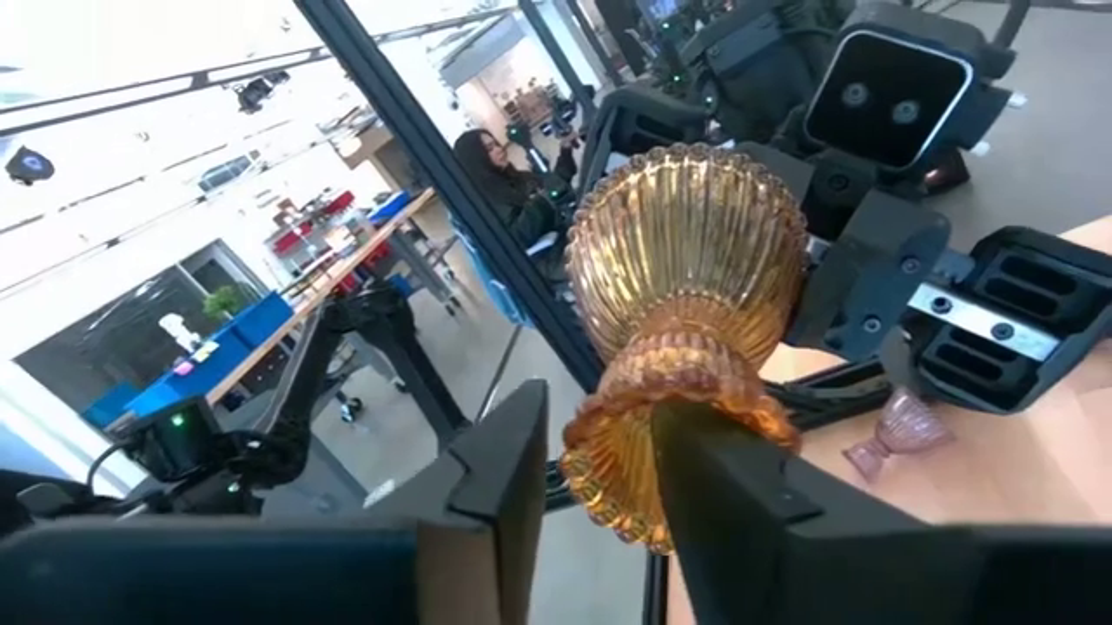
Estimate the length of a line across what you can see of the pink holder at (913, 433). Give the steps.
Real span: about 8.9 cm
Opposite edges: (864, 474), (928, 410)
Span in the image = sqrt((928 - 864)^2 + (474 - 410)^2) = 91 px
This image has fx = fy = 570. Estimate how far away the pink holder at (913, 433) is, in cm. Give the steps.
Distance from the camera = focal length * real span / span in the image = 570 * 8.9 / 91 = 55.7 cm
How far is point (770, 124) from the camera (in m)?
0.276
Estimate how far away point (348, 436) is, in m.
4.215
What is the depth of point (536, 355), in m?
3.391
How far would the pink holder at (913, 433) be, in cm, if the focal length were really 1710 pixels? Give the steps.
Distance from the camera = focal length * real span / span in the image = 1710 * 8.9 / 91 = 167.2 cm
